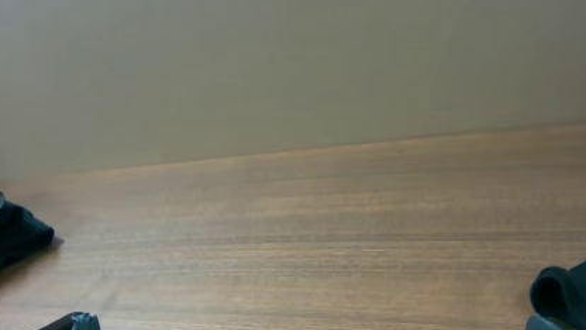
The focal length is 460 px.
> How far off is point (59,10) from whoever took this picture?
683 millimetres
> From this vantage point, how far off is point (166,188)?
673 millimetres
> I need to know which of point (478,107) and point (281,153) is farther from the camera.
point (281,153)
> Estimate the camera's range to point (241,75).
643 millimetres
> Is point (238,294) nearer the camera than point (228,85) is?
yes
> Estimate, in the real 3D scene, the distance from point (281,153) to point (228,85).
123 millimetres
